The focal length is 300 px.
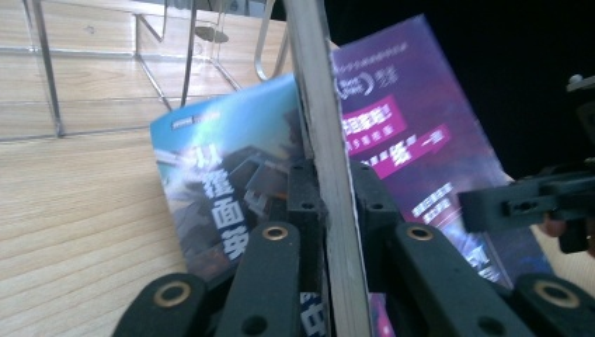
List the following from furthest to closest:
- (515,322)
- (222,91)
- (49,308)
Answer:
1. (222,91)
2. (49,308)
3. (515,322)

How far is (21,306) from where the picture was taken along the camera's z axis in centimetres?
13.0

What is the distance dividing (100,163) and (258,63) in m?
0.157

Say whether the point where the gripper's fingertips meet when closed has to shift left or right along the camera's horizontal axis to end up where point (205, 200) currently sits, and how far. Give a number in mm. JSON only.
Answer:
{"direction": "left", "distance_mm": 52}

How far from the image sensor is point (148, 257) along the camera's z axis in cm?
16.3

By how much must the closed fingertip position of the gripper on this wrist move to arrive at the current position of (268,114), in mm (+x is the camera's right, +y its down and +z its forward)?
(-26, -36, 53)

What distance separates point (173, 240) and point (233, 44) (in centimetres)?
31.6

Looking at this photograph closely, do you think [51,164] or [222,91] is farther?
[222,91]

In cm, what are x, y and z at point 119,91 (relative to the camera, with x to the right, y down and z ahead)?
(-14.9, -6.4, 25.6)

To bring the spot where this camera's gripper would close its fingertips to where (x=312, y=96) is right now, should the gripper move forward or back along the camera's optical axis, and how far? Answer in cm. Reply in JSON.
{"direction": "back", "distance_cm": 3.3}

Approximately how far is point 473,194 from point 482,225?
0.018 m

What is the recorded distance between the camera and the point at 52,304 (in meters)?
0.135

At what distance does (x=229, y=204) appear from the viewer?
140 millimetres

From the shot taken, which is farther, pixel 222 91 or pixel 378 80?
pixel 222 91

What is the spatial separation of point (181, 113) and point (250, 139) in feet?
0.132

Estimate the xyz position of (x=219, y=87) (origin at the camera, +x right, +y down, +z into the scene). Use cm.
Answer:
(-7.9, -8.3, 31.4)

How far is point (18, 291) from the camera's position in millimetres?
134

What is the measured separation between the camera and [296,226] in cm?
7.7

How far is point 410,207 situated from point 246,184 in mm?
90

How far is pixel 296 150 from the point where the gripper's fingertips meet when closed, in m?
0.051

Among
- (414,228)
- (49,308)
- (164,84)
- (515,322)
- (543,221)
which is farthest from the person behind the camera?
(164,84)

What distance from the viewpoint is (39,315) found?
0.130 m

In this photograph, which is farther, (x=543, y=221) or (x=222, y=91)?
(x=222, y=91)

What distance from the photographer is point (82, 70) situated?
0.259 metres

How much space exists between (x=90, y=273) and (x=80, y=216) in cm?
3.6

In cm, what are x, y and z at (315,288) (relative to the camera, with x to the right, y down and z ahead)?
(0.5, 3.1, 7.7)

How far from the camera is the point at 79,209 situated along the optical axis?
0.169 meters
